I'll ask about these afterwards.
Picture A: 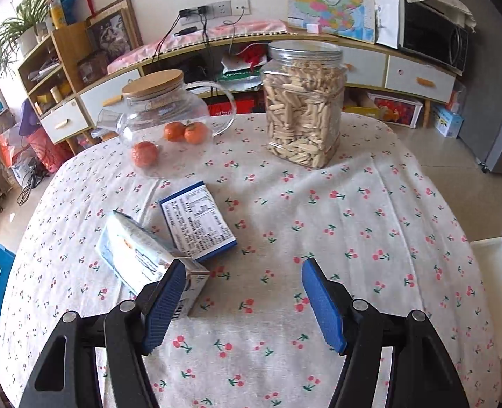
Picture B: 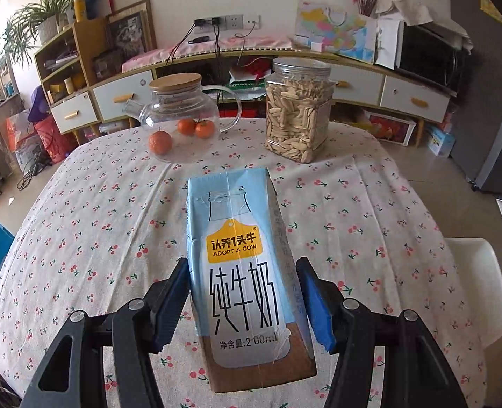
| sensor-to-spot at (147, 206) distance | 265 mm. |
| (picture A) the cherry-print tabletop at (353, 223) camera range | 211 mm. |
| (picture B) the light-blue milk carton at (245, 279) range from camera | 92 mm. |
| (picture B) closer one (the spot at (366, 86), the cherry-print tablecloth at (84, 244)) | The cherry-print tablecloth at (84, 244). |
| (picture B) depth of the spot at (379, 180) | 297 mm. |
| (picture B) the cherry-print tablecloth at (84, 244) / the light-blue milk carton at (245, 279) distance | 263 mm. |
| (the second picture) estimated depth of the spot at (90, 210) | 269 mm. |
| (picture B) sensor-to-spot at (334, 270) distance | 202 mm. |
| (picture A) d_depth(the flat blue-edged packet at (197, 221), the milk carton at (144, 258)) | 51 mm. |
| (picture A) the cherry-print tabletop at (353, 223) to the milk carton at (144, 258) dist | 207 mm. |
